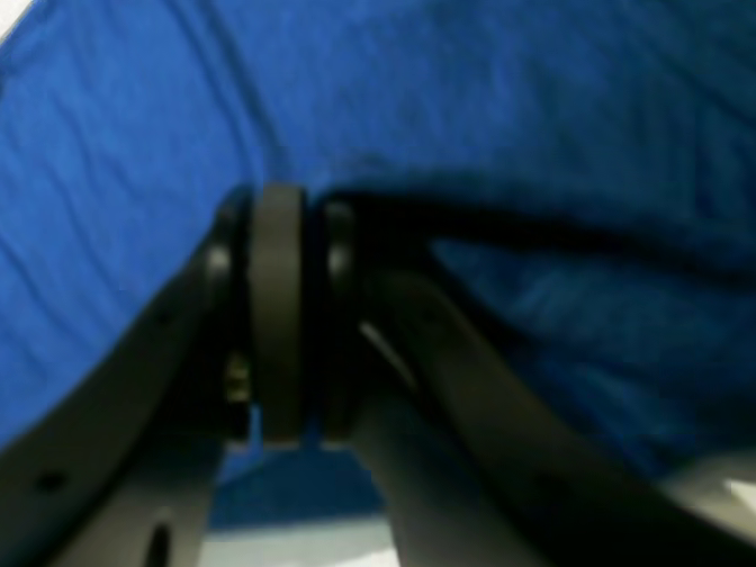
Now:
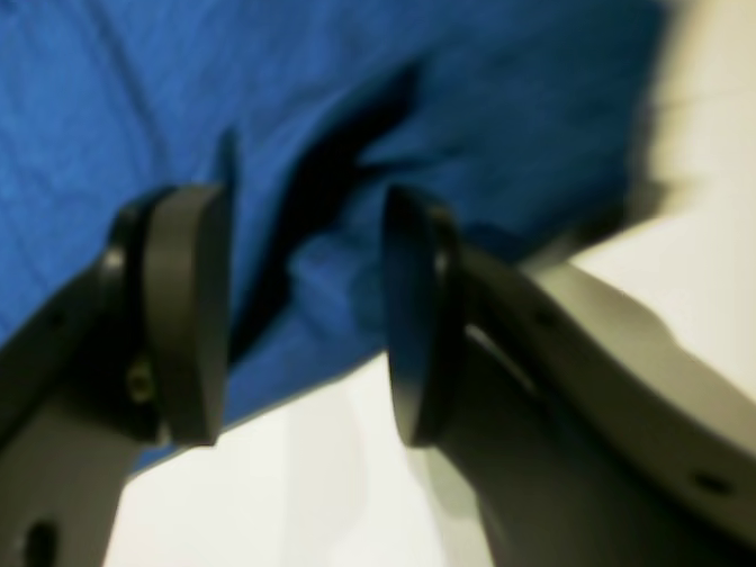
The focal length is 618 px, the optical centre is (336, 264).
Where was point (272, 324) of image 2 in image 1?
hidden
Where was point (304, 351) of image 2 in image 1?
hidden
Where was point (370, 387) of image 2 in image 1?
hidden
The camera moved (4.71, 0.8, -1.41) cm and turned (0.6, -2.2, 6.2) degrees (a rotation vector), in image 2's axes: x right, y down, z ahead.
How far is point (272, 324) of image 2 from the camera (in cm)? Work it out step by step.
Match in image 1: hidden, so can't triangulate
Estimated depth ≈ 15.1 cm
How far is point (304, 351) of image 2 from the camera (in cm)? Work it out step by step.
Match in image 1: hidden, so can't triangulate
Estimated depth ≈ 14.7 cm
